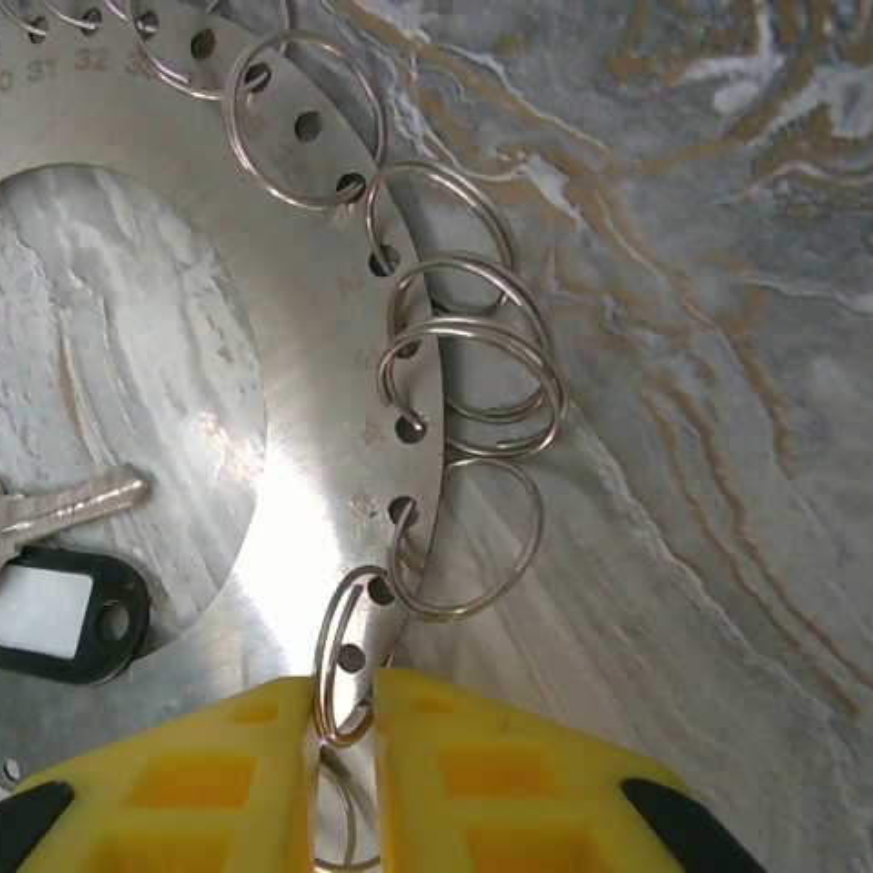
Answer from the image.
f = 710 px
Operator: Is the black tag at x=46, y=619 placed to the right of the hand?
Robot: no
Operator: Based on the image, should the gripper go right or left to steer clear of the silver key at x=28, y=524?
Robot: right
Operator: i'm wondering: would 0.046 meters forward take the fingertips past the black tag at x=46, y=619?
Robot: yes
